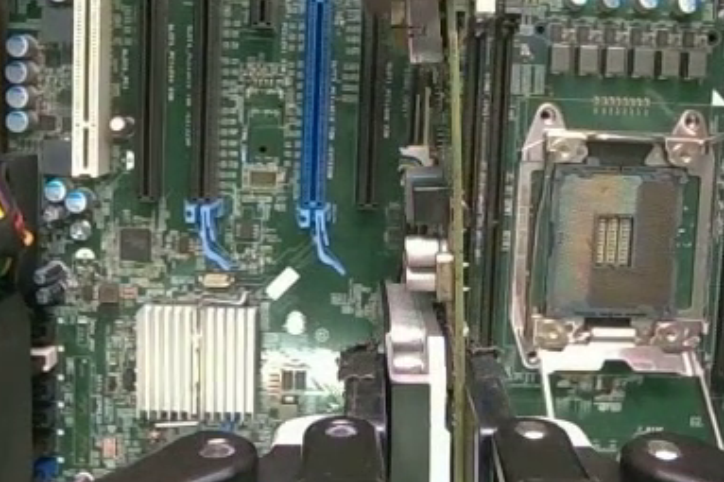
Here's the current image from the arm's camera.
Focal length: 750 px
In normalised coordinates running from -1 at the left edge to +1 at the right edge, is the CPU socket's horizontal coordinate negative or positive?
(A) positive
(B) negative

A

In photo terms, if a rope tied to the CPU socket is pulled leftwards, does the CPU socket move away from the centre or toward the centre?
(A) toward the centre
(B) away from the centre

A

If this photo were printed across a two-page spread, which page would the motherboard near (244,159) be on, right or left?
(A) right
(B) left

B

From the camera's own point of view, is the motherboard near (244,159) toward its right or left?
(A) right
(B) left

B

